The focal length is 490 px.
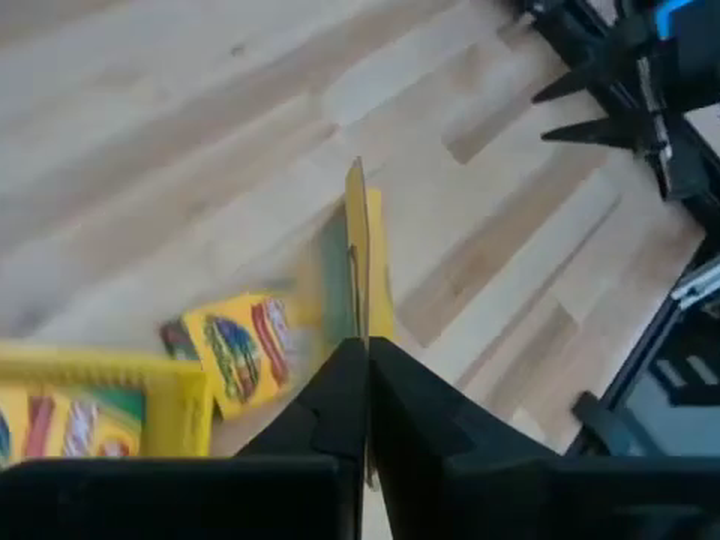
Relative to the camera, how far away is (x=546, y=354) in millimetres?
425

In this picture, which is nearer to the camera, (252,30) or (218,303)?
(218,303)

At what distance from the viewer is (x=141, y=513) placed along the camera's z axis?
0.03 meters

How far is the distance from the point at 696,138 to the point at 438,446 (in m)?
0.67

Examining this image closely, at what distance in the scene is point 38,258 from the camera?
0.939ft

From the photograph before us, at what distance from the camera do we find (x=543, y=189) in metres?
0.48

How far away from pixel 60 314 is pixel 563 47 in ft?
1.82

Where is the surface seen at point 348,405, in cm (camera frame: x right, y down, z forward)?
(-0.2, 2.0, 7.2)

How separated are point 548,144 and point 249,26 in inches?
12.23

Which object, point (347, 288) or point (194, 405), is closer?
point (194, 405)

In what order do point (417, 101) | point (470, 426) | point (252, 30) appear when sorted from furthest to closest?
1. point (417, 101)
2. point (252, 30)
3. point (470, 426)

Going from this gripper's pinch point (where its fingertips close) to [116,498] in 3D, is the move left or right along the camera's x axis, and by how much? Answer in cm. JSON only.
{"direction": "left", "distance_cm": 2.0}

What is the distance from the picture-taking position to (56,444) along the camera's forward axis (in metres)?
0.26

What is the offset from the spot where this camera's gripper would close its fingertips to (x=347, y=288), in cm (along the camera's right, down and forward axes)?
(-1.2, -0.6, 25.3)

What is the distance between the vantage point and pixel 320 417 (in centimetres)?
6.8

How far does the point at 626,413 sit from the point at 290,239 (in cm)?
33.1

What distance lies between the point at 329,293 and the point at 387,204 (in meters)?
0.10

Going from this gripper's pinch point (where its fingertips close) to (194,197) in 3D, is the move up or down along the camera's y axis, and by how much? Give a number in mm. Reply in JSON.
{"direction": "up", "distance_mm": 72}

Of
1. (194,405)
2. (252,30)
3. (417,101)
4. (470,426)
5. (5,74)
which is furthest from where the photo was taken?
(417,101)

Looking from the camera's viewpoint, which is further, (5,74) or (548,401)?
(548,401)

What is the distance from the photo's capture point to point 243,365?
0.31 metres

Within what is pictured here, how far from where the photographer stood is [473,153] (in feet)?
1.51

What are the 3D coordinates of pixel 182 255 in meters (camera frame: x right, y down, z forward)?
(-0.122, -0.010, 0.324)

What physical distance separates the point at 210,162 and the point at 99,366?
0.542ft

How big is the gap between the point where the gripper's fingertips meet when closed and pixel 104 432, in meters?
0.23

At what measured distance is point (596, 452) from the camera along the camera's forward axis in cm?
41.4

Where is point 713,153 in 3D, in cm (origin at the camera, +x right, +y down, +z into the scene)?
(40.1, -13.2, 58.0)
